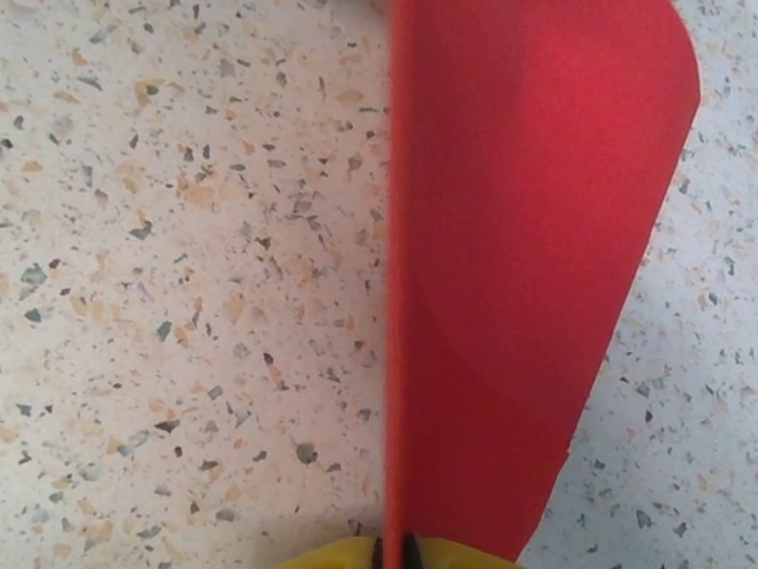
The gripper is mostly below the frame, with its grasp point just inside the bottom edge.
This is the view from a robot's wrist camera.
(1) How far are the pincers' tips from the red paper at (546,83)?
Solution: roughly 10.7 cm
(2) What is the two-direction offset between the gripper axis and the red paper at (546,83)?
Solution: 3.4 cm right and 6.5 cm up
